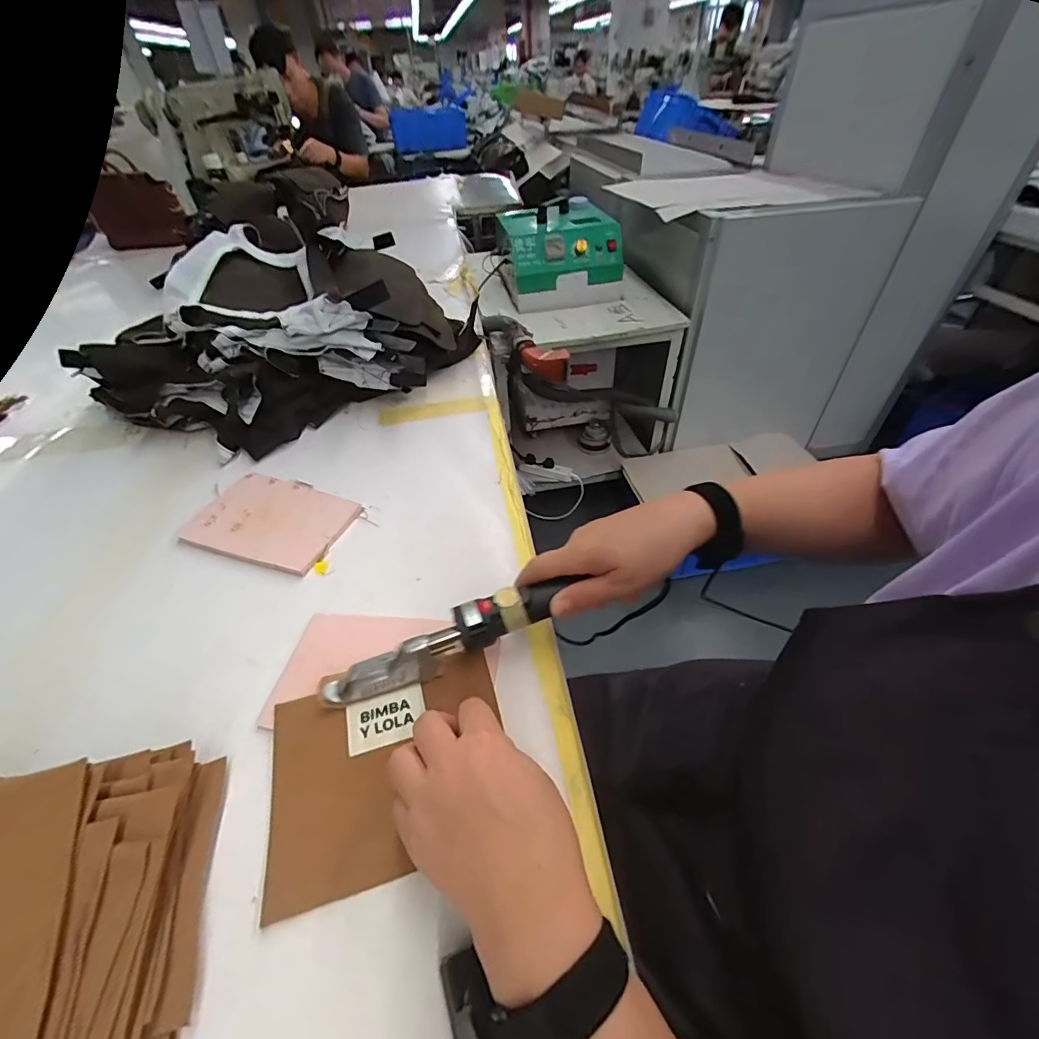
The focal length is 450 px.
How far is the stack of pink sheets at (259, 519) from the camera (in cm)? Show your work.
Endpoints: (178, 540), (361, 507)
Real size ≈ 21.0 cm
Apparent size = √((361 - 178)² + (540 - 507)²) = 186 px
Distance = focal length × real size / apparent size = 450 × 21.0 / 186 = 50.8 cm
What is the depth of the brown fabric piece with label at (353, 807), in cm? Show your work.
Endpoints: (482, 653), (262, 927)
Real size ≈ 25.5 cm
Apparent size = √((482 - 262)² + (927 - 653)²) = 351 px
Distance = focal length × real size / apparent size = 450 × 25.5 / 351 = 32.7 cm
